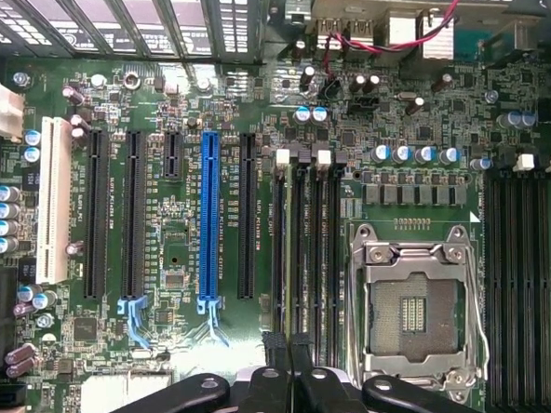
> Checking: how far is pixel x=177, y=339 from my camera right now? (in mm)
202 mm
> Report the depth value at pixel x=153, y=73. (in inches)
8.2 in
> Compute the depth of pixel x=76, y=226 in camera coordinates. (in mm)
200 mm
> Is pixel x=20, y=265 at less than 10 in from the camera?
yep
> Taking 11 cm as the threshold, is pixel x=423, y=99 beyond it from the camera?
yep
